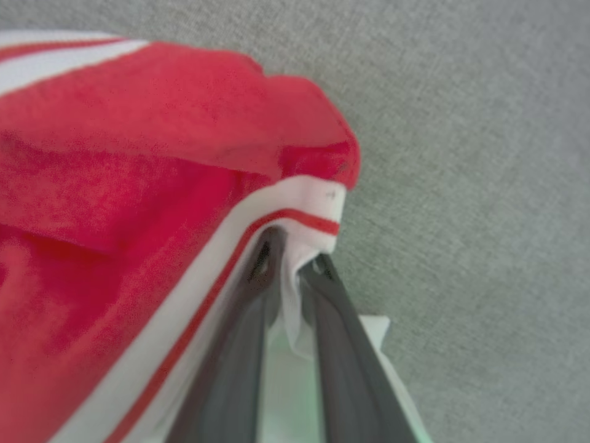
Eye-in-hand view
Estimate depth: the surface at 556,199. about 11.9 cm
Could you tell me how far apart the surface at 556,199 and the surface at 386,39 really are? about 9.3 cm
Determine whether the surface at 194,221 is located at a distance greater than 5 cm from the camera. yes
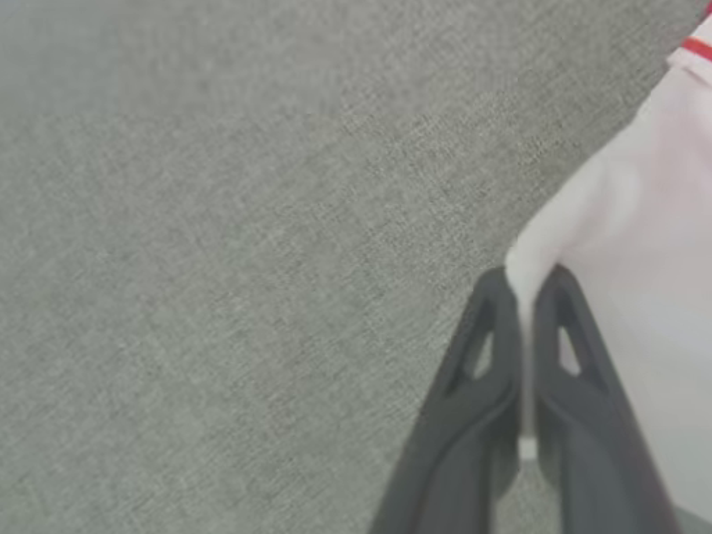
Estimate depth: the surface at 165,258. about 23.6 cm
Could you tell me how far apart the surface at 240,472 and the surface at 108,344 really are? about 6.1 cm
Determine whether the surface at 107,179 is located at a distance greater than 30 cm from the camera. no
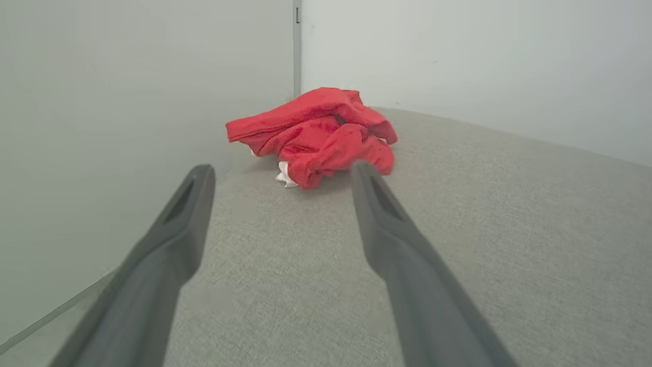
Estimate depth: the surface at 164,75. about 55.0 cm
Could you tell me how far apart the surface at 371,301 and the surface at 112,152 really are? about 46.2 cm
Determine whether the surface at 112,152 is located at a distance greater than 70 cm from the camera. no
